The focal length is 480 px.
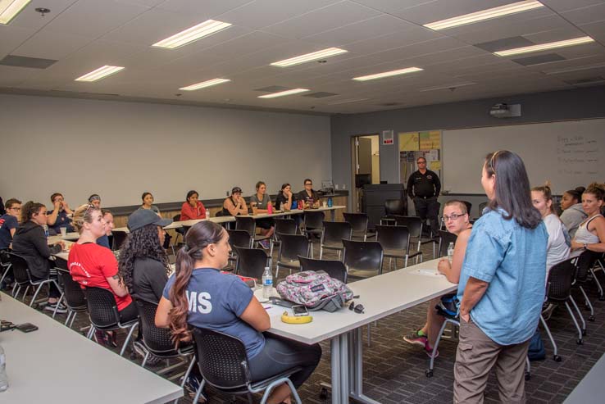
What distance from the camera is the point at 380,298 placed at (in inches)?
119

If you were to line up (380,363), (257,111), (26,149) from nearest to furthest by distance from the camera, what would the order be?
(380,363), (26,149), (257,111)

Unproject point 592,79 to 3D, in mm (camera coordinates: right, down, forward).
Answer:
(5330, -2262, 8773)

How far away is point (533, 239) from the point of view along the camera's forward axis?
6.88ft

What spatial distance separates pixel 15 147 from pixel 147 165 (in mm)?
2505

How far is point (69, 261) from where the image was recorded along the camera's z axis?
3.77m

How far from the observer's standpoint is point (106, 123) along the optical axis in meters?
9.73

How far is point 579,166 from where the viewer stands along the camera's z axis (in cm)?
990

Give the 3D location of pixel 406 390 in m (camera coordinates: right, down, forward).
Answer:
(0.73, 1.34, 3.38)

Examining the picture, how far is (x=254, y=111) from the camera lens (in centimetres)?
1237

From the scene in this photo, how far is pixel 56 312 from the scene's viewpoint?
5.40m

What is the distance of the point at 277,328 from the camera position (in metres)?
2.50

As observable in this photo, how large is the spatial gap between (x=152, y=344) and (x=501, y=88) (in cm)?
875

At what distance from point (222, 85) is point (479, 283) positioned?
23.0 ft

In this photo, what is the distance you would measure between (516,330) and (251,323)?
48.2 inches

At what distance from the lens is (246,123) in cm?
1220

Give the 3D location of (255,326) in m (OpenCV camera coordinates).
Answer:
(-0.24, 0.62, 2.38)

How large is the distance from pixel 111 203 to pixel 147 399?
8.71 meters

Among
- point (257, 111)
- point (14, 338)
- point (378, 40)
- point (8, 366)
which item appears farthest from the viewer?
point (257, 111)

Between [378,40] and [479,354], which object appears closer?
[479,354]

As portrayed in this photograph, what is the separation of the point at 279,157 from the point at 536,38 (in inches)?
316

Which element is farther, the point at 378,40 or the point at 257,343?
the point at 378,40

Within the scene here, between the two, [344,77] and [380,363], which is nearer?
[380,363]
